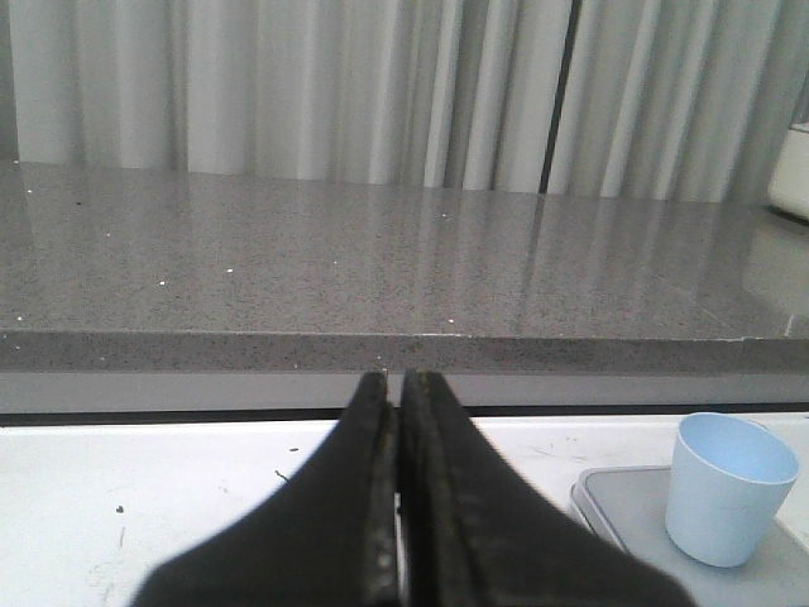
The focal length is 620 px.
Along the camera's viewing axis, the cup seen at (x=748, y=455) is 437 millimeters out.
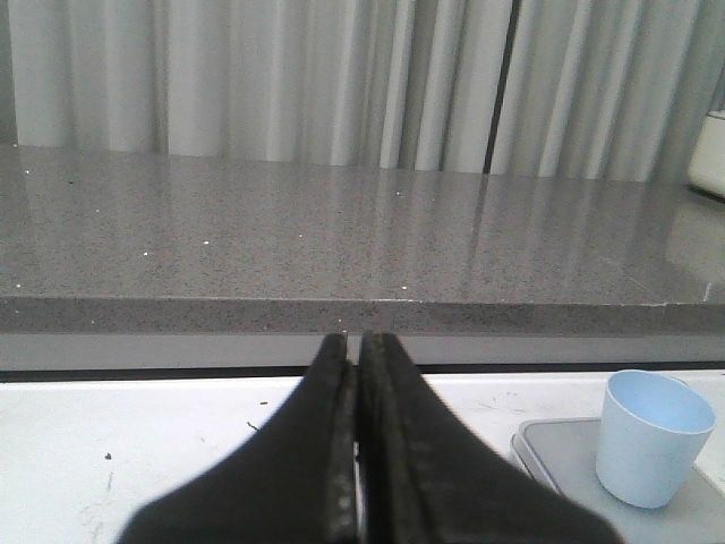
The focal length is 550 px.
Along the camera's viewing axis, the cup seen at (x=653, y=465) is 408 millimeters out.
